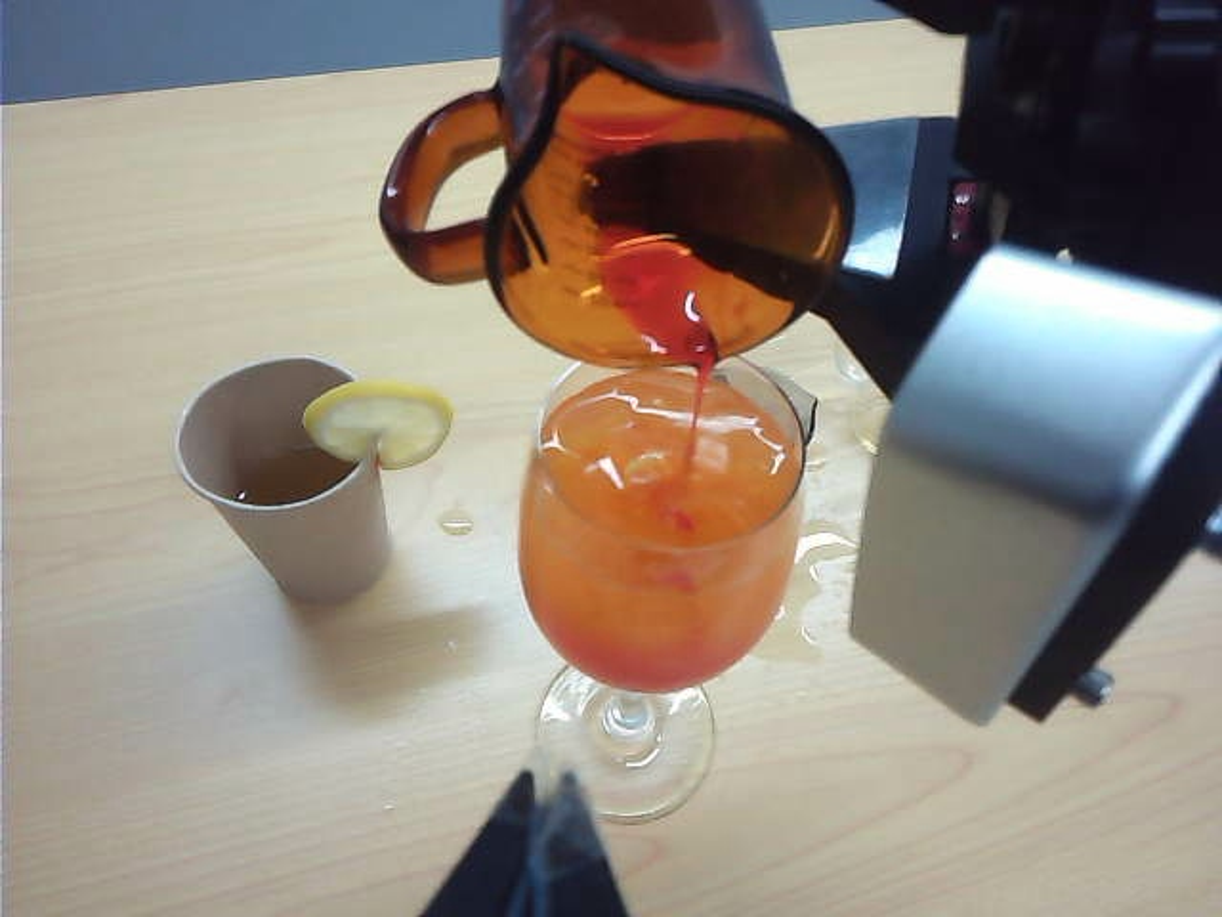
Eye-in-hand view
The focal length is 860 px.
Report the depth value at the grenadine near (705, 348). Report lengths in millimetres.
164
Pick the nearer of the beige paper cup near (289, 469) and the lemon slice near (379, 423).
lemon slice
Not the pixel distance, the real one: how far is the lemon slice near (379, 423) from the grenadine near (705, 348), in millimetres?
195
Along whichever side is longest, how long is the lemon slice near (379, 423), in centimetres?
5.2
